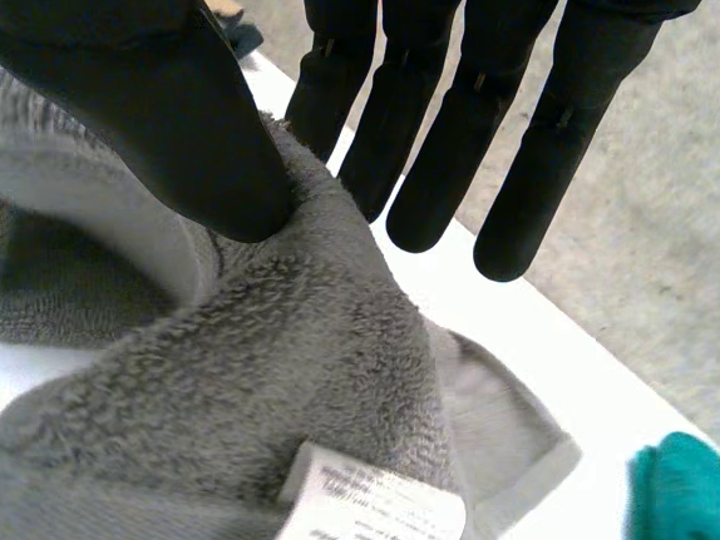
does the spot at (277, 30) sit closer to the lens than the spot at (688, 192) does
Answer yes or no. No
Range to the spot at (607, 234)? Tell me briefly. Maybe 63.8 cm.
Range to the spot at (659, 372)? Tell me briefly. Depth: 64.1 cm.
Work out how far the spot at (654, 117) is from the camera's viewpoint. Answer in a sentence. The depth is 58.9 cm.
